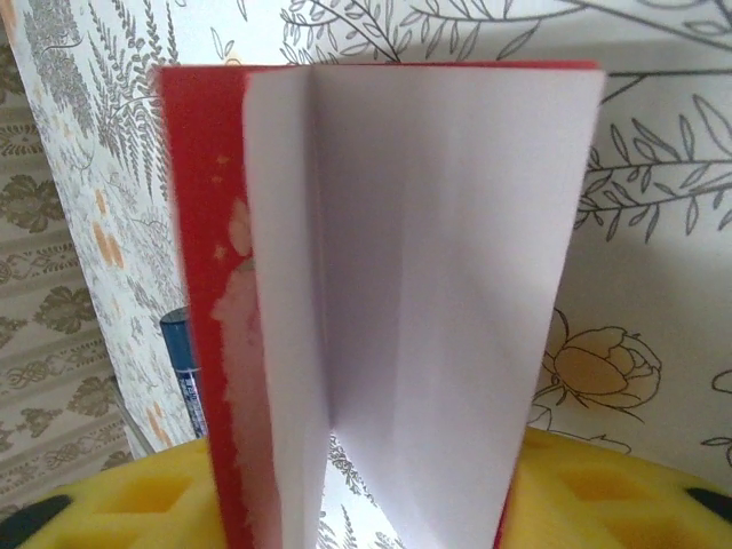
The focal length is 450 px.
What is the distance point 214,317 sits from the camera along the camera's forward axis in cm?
5.2

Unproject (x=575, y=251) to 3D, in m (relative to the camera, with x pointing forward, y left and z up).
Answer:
(0.079, -0.037, 0.004)

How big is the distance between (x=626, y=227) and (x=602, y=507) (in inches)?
1.66

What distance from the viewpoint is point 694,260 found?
0.217ft

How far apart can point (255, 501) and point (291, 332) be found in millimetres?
26

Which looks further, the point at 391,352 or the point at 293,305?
the point at 391,352

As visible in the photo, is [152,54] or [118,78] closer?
[152,54]

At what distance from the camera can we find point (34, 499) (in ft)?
2.020

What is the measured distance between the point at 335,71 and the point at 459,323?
0.176ft

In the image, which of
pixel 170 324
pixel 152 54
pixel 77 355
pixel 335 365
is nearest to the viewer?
pixel 335 365

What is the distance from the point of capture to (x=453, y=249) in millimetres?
75

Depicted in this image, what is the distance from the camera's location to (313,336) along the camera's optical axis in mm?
96

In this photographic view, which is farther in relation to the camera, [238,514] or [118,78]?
[118,78]

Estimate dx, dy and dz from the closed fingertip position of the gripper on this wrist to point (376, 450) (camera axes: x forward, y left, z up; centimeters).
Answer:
(2.5, -0.1, -1.1)

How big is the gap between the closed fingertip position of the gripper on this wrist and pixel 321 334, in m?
0.028

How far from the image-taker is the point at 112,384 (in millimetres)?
641

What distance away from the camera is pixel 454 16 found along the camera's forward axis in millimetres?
82

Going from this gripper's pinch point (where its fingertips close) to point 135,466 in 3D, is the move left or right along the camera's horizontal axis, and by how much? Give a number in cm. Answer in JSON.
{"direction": "left", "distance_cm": 3.9}

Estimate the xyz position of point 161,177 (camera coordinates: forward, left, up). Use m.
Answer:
(0.222, 0.104, 0.048)

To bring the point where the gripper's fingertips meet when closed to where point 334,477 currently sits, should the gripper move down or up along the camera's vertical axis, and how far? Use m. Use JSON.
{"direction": "down", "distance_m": 0.047}

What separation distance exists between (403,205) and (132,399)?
551mm

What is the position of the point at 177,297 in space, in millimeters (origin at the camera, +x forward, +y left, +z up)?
(264, 114, -14)

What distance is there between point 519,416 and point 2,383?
68.5cm

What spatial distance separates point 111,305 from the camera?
17.10 inches

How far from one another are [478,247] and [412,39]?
0.049 metres

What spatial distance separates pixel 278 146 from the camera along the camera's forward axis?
0.199 feet

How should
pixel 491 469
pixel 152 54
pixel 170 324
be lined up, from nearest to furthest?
pixel 491 469 < pixel 152 54 < pixel 170 324
